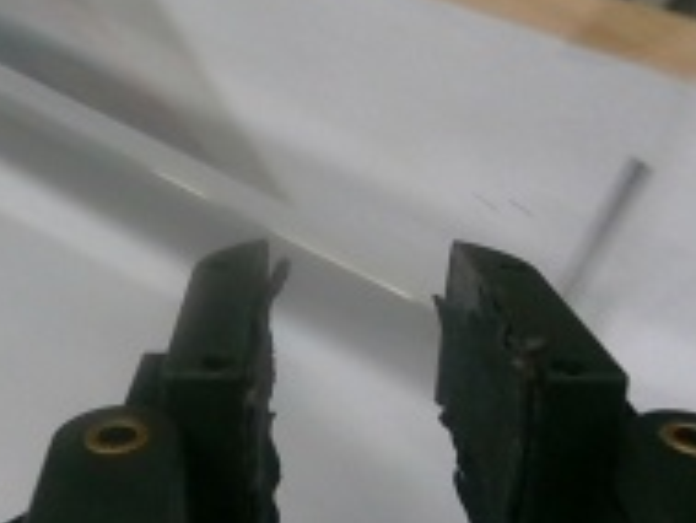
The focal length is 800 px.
larger camera distance the point at 86,244 or the point at 620,5	The point at 620,5.
viewer distance to the point at 384,318	25.8 centimeters.
the point at 447,193 camera range	29.8 centimeters.
